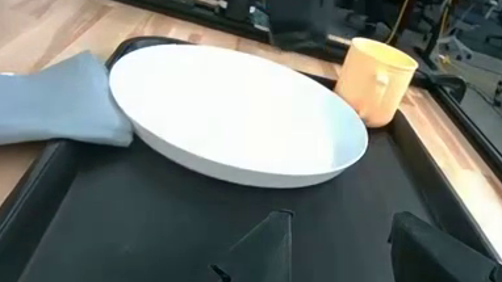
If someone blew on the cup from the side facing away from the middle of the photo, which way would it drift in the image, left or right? left
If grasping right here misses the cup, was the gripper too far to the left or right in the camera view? left
